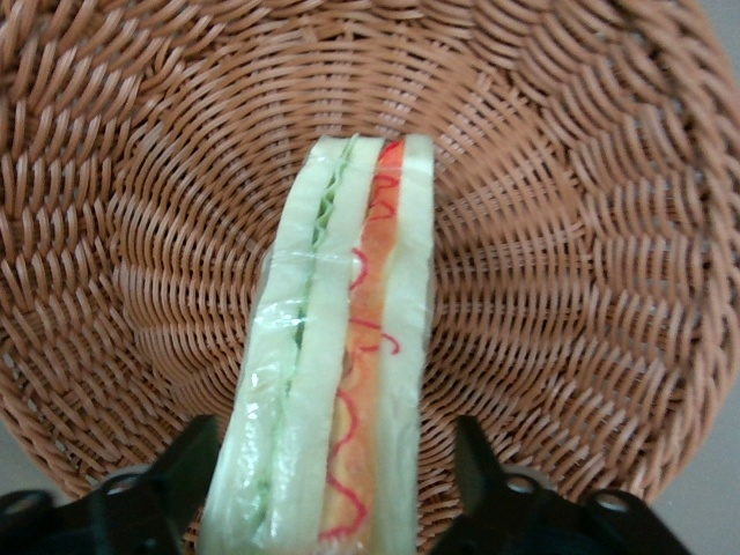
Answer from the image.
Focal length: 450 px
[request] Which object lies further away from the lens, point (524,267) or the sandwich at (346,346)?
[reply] As for point (524,267) and the sandwich at (346,346), the farther away is point (524,267).
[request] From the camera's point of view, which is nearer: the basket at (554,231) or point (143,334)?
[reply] Between the basket at (554,231) and point (143,334), the one closer to the camera is the basket at (554,231).
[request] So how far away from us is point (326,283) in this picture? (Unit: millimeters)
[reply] Looking through the camera, point (326,283) is about 127 millimeters away.
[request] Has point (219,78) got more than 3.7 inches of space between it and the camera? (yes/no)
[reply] Yes.
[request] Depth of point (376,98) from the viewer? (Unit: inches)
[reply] Point (376,98) lies at roughly 7.1 inches from the camera.
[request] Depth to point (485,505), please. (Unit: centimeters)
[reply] Point (485,505) has a depth from the camera of 10.1 centimeters.
